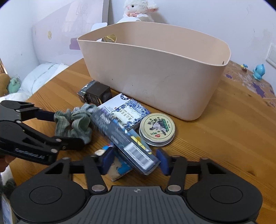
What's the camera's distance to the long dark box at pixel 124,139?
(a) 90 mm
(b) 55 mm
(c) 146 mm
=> (c) 146 mm
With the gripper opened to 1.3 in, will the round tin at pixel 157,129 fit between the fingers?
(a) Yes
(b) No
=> (b) No
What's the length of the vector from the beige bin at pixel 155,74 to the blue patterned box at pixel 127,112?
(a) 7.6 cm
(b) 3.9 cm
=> (a) 7.6 cm
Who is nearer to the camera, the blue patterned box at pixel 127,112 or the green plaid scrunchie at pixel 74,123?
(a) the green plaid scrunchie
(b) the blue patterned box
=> (a) the green plaid scrunchie
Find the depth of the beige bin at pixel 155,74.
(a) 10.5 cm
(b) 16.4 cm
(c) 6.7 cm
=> (b) 16.4 cm
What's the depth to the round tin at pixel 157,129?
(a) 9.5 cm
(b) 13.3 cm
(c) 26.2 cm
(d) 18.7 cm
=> (d) 18.7 cm
